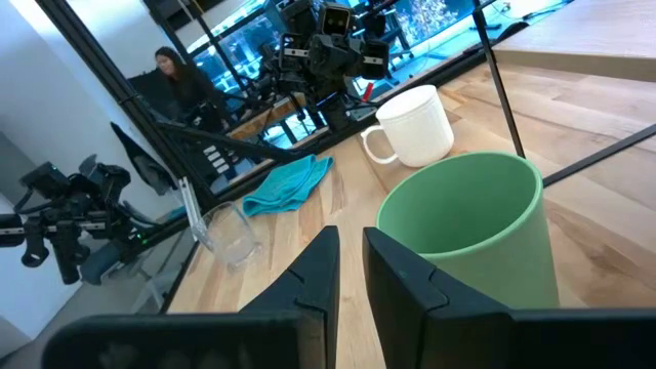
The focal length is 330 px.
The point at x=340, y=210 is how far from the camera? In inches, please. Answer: 19.4 in.
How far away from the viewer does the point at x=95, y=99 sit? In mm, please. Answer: 3270 mm.
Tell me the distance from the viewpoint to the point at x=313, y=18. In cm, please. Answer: 57.7 cm.
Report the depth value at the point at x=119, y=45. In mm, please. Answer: 3664 mm.
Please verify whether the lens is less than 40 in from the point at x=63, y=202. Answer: Yes.
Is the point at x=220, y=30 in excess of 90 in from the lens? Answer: Yes.
